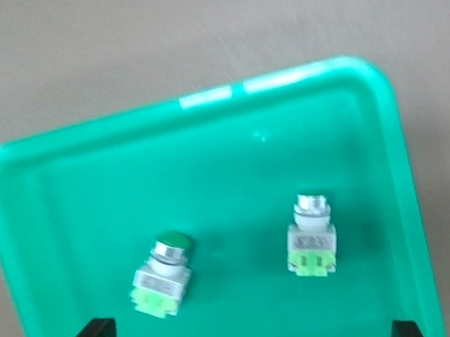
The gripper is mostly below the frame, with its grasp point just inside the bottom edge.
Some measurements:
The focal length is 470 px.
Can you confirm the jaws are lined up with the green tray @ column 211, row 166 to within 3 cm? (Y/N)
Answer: N
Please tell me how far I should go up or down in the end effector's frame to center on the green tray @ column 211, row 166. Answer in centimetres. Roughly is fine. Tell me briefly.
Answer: Shift 3 cm up.
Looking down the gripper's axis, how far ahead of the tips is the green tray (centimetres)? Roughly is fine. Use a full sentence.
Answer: The approach depth from the fingertips to the green tray is about 22 cm.
